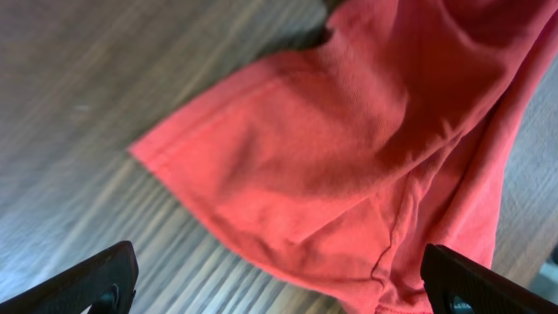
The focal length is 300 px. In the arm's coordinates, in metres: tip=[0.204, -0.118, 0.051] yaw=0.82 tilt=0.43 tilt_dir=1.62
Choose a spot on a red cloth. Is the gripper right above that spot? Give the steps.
Red cloth: at (329, 159)
Going straight down, the gripper lands at: (250, 201)
Offset right in the image ~ 0.043 m
Offset up in the image ~ 0.020 m
Image right, in the arm's axes = (cos(yaw), sin(yaw)) = (cos(0.82), sin(0.82)) = (0.682, 0.731)
Image up, in the arm's axes = (-sin(yaw), cos(yaw)) = (-0.731, 0.682)
Move = offset right * image right + offset up * image up = 0.043 * (0.682, 0.731) + 0.020 * (-0.731, 0.682) = (0.015, 0.045) m
Target = tip + move = (0.204, -0.118) + (0.015, 0.045) = (0.219, -0.073) m
Length of the move = sqrt(0.015**2 + 0.045**2) = 0.047 m
Lined up (within 0.02 m)? 0.047 >= 0.02, so no
